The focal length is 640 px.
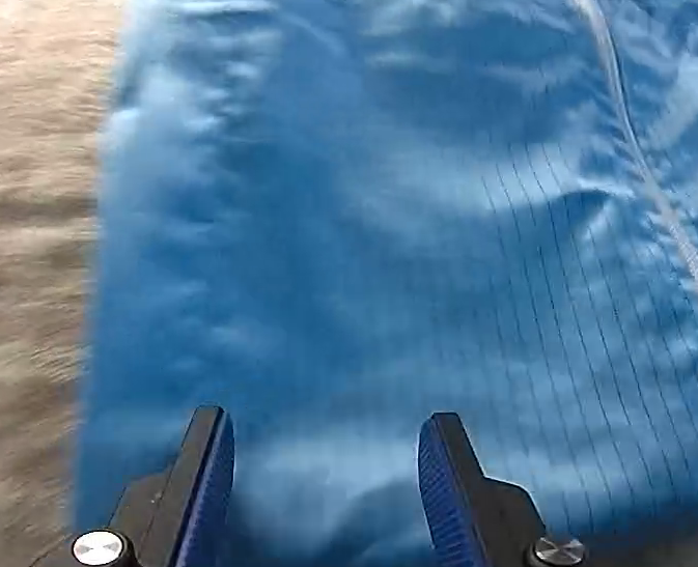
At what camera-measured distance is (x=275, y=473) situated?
0.398 feet

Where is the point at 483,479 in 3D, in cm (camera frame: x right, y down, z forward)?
(2.1, 3.0, 9.3)

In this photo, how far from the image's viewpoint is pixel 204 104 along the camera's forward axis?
16.9cm

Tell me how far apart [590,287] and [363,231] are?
0.062 metres

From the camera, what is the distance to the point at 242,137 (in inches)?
6.44

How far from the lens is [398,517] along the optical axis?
4.65 inches

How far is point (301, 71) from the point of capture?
0.185 meters

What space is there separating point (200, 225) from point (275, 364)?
1.51 inches

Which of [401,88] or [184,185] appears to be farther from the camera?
[401,88]

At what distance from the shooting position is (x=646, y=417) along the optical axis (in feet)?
0.463

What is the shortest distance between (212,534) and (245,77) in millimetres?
133

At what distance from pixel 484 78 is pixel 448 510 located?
149 millimetres

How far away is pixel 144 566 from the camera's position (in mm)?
70

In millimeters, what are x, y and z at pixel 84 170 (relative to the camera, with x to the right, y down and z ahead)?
(-80, -35, 182)

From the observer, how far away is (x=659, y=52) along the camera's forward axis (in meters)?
0.226

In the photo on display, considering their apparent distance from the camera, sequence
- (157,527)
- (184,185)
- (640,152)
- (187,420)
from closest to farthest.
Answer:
1. (157,527)
2. (187,420)
3. (184,185)
4. (640,152)

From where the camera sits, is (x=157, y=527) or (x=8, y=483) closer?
(x=157, y=527)

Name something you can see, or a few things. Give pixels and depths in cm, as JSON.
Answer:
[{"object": "blue jacket", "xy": [470, 192], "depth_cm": 17.3}]
